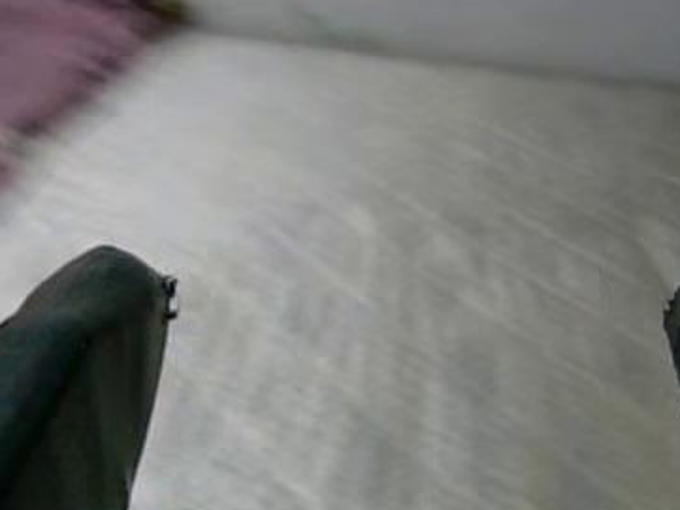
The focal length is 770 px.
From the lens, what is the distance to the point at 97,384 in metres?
0.075

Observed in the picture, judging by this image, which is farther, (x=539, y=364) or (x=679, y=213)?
(x=679, y=213)

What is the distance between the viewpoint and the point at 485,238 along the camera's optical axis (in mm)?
886

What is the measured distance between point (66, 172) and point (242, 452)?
0.500 meters

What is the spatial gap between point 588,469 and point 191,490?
0.999ft

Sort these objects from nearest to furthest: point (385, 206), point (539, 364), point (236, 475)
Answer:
point (236, 475), point (539, 364), point (385, 206)

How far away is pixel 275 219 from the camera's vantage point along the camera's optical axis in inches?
34.72

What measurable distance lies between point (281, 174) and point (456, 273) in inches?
11.10

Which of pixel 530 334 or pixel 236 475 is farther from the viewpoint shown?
pixel 530 334

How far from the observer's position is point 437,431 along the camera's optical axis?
62.1 cm

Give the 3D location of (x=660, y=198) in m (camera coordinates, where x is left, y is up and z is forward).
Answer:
(-0.419, 0.074, 1.005)

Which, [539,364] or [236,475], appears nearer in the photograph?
[236,475]

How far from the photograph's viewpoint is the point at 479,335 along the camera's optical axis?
73.2cm

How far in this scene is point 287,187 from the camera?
94.9cm

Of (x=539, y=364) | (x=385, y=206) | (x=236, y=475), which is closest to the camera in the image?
(x=236, y=475)

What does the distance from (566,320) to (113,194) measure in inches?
20.66

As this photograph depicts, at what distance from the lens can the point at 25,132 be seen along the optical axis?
99.0 cm

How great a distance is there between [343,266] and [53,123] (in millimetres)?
489

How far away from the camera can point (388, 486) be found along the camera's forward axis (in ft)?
1.870

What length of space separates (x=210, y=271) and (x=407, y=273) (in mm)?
204

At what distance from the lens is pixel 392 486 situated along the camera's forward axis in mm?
570

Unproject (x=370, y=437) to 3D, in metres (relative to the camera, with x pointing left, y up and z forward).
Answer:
(-0.023, -0.145, 0.609)

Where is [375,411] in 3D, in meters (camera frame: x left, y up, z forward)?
(-0.029, -0.129, 0.635)
